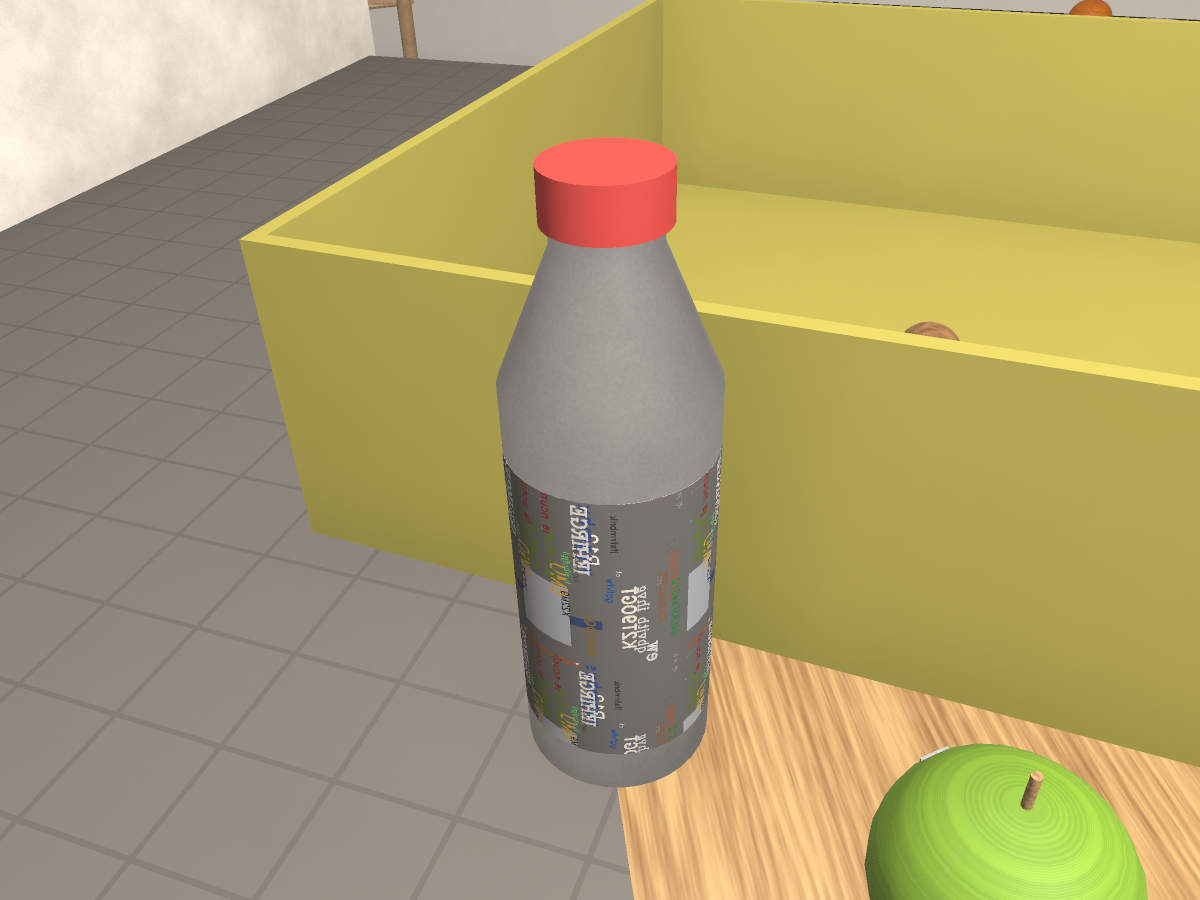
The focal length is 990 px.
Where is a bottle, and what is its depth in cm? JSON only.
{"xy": [612, 470], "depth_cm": 21.8}
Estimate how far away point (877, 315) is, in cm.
50.7
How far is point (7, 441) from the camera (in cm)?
43.8
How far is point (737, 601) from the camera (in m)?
0.32
